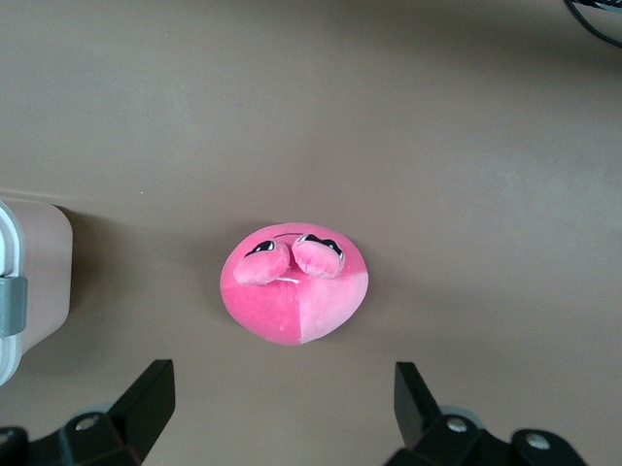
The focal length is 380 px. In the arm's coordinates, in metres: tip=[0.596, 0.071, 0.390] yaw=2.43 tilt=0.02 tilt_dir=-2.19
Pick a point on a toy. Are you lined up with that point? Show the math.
Toy: pixel (294, 281)
Going straight down, the gripper lands at: (301, 268)
Error right in the picture ≈ -0.007 m
Error up in the picture ≈ -0.014 m
Picture right, in the arm's axes = (cos(yaw), sin(yaw)) = (cos(2.43), sin(2.43)) = (-0.757, 0.653)
Picture up, in the arm's axes = (-sin(yaw), cos(yaw)) = (-0.653, -0.757)
Move = error right * picture right + error up * picture up = -0.007 * (-0.757, 0.653) + (-0.014) * (-0.653, -0.757) = (0.014, 0.006) m
Target = tip + move = (0.596, 0.071) + (0.014, 0.006) = (0.610, 0.077) m
Distance to move = sqrt(0.014^2 + 0.006^2) = 0.015 m
Lined up (within 0.02 m)? 0.015 < 0.02, so yes
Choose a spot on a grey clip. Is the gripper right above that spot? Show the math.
Grey clip: pixel (14, 286)
Going straight down, the gripper lands at: (301, 268)
Error right in the picture ≈ -0.304 m
Error up in the picture ≈ -0.015 m
Picture right, in the arm's axes = (cos(yaw), sin(yaw)) = (cos(2.43), sin(2.43)) = (-0.757, 0.653)
Picture up, in the arm's axes = (-sin(yaw), cos(yaw)) = (-0.653, -0.757)
Move = error right * picture right + error up * picture up = -0.304 * (-0.757, 0.653) + (-0.015) * (-0.653, -0.757) = (0.240, -0.187) m
Target = tip + move = (0.596, 0.071) + (0.240, -0.187) = (0.836, -0.116) m
Distance to move = sqrt(0.240^2 + (-0.187)^2) = 0.304 m
Lined up (within 0.02 m)? 0.304 >= 0.02, so no
